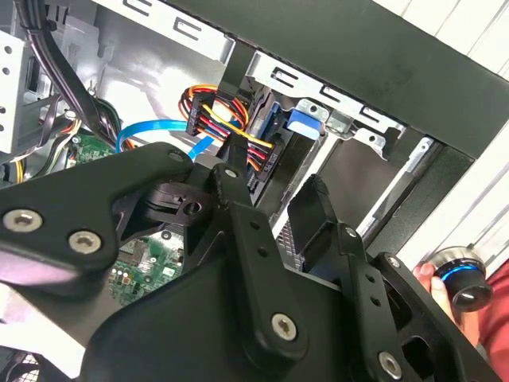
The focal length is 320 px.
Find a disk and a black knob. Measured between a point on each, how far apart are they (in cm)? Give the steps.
Disk: pixel (304, 119), depth ≈ 16.2 cm
Black knob: pixel (463, 282), depth ≈ 37.1 cm
Offset across the image ≈ 26.7 cm
Depth offset = 37.1 - 16.2 = 20.9 cm
Straight-line distance = √(offset across the image² + depth offset²) = √(26.7² + 20.9²) = 33.9 cm
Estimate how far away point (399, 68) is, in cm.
13.8
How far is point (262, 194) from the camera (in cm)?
18.8
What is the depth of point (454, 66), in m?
0.14
